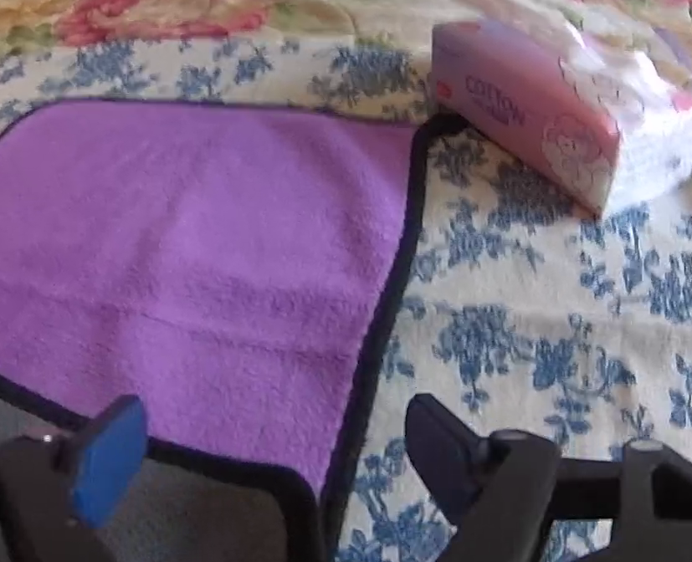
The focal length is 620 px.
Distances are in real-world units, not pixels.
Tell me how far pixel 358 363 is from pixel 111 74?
13.69 inches

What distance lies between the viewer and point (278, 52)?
44.9 cm

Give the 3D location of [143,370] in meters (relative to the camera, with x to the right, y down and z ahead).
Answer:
(-0.076, 0.035, 0.225)

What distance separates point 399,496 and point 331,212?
15.0 cm

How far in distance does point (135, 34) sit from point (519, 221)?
441 millimetres

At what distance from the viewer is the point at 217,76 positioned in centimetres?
43.4

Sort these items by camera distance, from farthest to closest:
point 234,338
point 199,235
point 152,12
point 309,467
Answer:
point 152,12 → point 199,235 → point 234,338 → point 309,467

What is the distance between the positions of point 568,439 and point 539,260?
99 mm

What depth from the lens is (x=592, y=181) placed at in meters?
0.297

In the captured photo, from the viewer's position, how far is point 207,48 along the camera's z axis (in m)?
0.461

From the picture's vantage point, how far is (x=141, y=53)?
0.465 m

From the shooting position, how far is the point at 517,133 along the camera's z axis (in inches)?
13.02

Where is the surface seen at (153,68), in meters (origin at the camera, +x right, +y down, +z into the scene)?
(-0.148, -0.166, 0.447)

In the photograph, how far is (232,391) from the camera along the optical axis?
0.727ft

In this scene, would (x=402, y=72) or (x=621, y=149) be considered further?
(x=402, y=72)

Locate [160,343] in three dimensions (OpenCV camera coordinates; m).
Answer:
(-0.073, 0.025, 0.236)

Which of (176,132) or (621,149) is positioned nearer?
(621,149)

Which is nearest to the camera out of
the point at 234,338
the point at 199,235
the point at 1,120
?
the point at 234,338

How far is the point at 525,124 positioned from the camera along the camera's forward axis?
321 mm

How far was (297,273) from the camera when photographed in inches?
10.49

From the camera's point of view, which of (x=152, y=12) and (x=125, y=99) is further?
(x=152, y=12)

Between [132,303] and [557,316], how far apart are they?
0.582ft

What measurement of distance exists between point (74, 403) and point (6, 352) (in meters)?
0.047
